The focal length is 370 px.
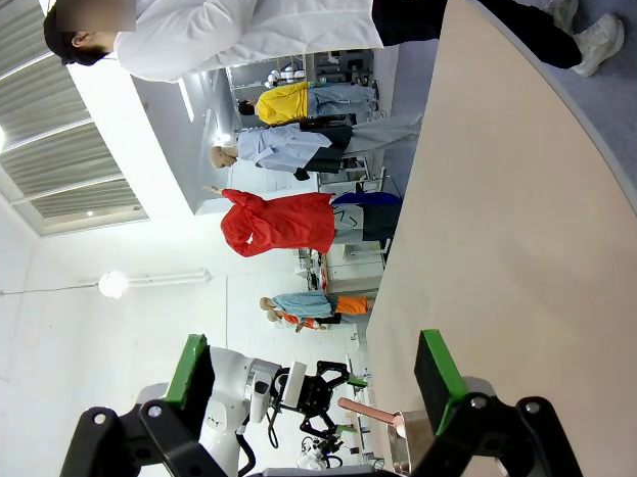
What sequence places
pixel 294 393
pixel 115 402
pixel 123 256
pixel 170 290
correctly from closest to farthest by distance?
pixel 294 393 → pixel 115 402 → pixel 123 256 → pixel 170 290

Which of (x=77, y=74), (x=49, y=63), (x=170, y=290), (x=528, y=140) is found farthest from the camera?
(x=170, y=290)

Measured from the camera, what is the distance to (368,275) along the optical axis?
5.307 metres

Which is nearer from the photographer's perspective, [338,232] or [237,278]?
[338,232]

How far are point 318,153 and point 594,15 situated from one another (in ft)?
6.270

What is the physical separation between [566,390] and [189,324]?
5.818m

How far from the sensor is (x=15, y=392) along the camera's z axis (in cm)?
314.3

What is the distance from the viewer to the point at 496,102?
0.994ft

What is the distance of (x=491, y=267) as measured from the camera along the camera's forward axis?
1.175 feet

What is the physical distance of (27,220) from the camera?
13.807 feet

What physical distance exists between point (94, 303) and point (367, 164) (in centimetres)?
492.4

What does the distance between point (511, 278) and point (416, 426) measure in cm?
36.3

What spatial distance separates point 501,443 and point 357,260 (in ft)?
17.709

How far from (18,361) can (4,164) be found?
250.2 centimetres

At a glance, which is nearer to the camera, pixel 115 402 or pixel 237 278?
pixel 115 402

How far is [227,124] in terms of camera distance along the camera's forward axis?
5.191 metres

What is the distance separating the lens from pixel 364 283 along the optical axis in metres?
5.273

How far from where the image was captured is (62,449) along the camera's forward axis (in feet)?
11.636

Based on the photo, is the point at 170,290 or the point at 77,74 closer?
the point at 77,74

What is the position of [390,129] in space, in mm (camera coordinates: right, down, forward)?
(523, -801, 2594)

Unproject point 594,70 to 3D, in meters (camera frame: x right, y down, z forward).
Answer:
(0.950, -0.583, 0.923)

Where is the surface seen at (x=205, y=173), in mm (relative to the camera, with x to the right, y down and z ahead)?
(-1456, -843, 4551)

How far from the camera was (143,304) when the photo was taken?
5507 mm
